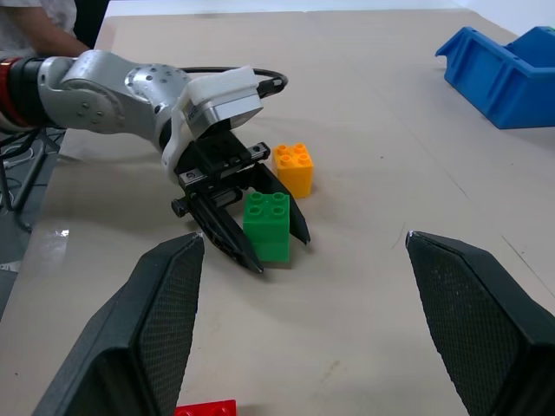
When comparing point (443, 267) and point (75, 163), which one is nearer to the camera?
point (443, 267)

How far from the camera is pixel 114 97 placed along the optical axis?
9.13 inches

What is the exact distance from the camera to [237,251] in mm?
210

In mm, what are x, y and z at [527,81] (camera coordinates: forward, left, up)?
(331, -253, 126)

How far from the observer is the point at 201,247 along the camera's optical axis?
0.094 metres

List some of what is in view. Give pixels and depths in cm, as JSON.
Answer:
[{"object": "yellow cube", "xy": [295, 169], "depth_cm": 25.5}]

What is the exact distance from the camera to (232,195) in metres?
0.240

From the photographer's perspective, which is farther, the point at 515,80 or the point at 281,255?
the point at 515,80

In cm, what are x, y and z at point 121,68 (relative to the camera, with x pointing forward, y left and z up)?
(23.9, 10.7, 10.0)

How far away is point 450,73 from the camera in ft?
1.450

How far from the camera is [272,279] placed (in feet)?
0.721

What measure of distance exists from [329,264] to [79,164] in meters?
0.242

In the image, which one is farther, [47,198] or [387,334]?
[47,198]

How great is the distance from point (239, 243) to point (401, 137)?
23.7 cm

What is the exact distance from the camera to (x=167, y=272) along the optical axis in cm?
7.0

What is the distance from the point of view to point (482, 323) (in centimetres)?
6.6

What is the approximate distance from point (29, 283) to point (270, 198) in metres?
0.168

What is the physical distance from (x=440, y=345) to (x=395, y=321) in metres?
0.107
